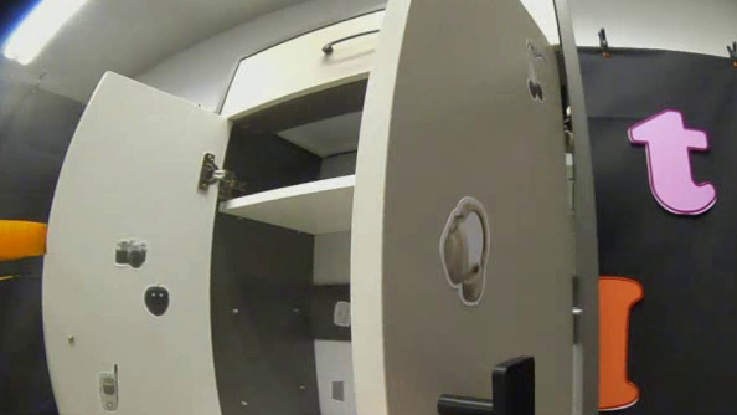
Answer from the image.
- estimated 3D distance, the spot at <642, 106> to the spot at <685, 342>: 61 centimetres
- depth of the spot at <660, 14>: 101 centimetres
- depth difference (the spot at <611, 100> farther than the spot at <735, 259>): 25 centimetres
- the spot at <642, 106> distance from lens: 73 centimetres
- the spot at <205, 189> depth estimate: 56 centimetres
- the spot at <685, 342> camera range: 52 centimetres
